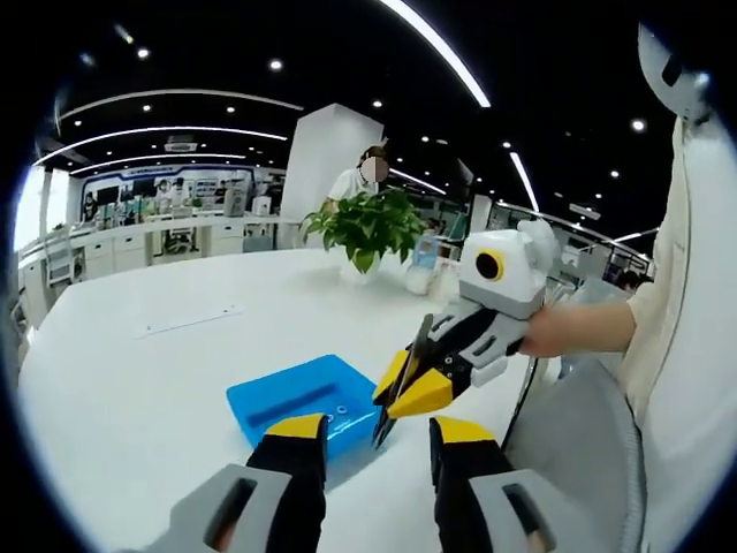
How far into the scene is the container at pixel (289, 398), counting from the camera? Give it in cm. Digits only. 28.9
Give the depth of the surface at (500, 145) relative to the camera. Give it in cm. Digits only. 292.6
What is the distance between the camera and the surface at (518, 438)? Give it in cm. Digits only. 26.2
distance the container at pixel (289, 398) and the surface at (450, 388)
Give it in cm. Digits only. 22.8
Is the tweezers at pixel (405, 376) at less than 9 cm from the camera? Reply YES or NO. NO
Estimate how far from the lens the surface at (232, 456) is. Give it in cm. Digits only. 18.9
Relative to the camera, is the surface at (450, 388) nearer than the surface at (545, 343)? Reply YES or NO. YES
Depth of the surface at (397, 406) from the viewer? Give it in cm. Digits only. 15.4
